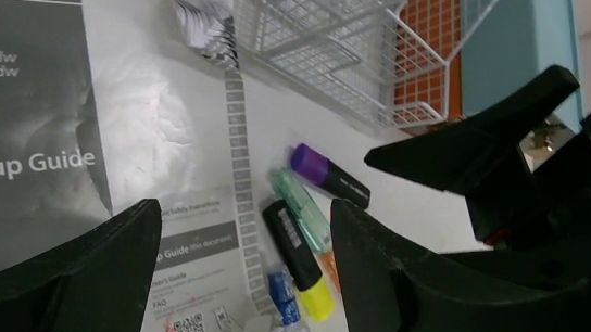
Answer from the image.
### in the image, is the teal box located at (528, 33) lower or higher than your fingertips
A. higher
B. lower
A.

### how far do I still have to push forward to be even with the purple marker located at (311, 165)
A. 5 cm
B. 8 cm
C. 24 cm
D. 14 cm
D.

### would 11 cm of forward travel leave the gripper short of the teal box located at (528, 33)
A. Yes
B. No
A.

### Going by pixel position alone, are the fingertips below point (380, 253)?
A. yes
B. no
B.

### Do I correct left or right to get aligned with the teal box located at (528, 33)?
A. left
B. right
B.

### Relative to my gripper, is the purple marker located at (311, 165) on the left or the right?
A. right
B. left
A.

